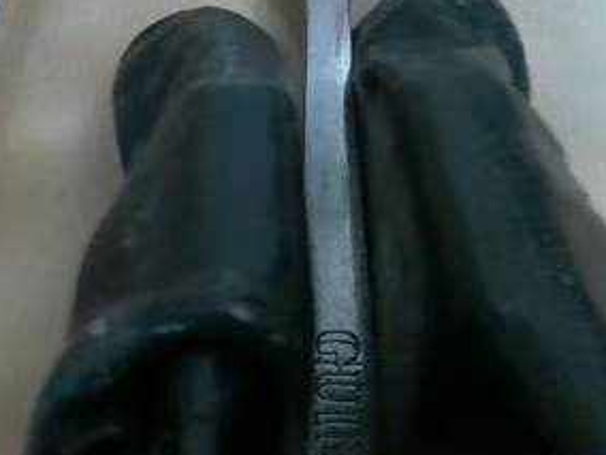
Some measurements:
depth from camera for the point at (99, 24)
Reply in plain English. The point at (99, 24) sits about 101 mm away.
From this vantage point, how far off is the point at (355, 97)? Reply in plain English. Looks like 104 mm.
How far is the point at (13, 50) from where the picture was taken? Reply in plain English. The point at (13, 50) sits about 100 mm away.
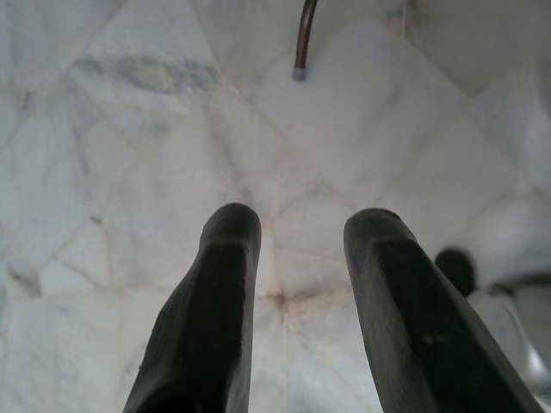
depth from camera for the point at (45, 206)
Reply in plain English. The point at (45, 206) sits about 785 mm away.
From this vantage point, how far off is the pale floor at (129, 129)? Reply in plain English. Looks like 734 mm.
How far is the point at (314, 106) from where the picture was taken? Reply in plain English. The point at (314, 106) sits about 636 mm away.
